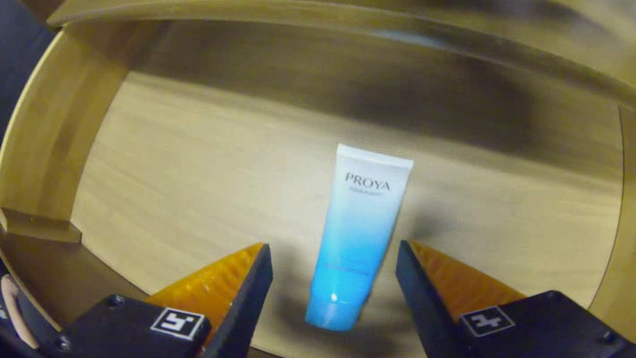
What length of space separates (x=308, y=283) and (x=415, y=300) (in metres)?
0.086

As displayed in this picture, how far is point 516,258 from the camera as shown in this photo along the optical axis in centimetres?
15.7

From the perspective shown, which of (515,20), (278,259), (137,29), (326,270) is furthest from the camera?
(137,29)

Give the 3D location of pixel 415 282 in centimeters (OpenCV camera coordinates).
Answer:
(4.2, 5.5, 11.6)

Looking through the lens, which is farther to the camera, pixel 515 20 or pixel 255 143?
pixel 255 143

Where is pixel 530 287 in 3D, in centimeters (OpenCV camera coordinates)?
(14.9, 10.1, 15.0)

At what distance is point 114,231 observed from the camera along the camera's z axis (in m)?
0.204

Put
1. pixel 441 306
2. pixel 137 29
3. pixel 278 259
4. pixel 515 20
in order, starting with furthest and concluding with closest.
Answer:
1. pixel 137 29
2. pixel 278 259
3. pixel 441 306
4. pixel 515 20

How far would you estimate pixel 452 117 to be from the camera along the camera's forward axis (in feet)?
0.603

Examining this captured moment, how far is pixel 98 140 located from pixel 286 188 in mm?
211

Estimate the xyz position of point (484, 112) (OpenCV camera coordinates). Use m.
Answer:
(0.122, -0.051, 0.180)

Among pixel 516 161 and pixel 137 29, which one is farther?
pixel 137 29

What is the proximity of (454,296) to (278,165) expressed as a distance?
14.6 centimetres

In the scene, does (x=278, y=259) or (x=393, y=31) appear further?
(x=278, y=259)

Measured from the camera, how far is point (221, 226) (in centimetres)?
19.4

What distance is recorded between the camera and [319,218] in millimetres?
186

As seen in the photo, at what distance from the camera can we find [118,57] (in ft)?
0.711

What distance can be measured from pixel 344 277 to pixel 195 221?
0.375ft

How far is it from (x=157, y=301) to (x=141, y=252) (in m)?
0.140

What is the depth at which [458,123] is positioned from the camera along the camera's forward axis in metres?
0.182

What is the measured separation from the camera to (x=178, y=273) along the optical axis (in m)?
0.190

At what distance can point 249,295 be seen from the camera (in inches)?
4.23

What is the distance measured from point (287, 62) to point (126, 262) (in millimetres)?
244
